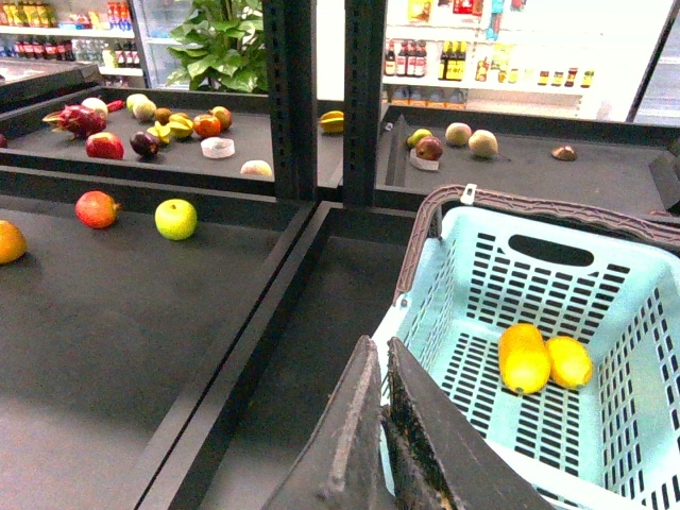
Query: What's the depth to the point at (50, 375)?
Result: around 59.4 cm
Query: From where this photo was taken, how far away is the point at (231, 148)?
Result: around 130.0 cm
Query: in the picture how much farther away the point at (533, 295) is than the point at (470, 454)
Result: around 54.3 cm
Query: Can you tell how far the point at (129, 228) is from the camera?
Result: around 93.2 cm
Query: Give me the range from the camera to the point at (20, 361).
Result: around 61.5 cm
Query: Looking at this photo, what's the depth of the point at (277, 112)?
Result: around 80.7 cm
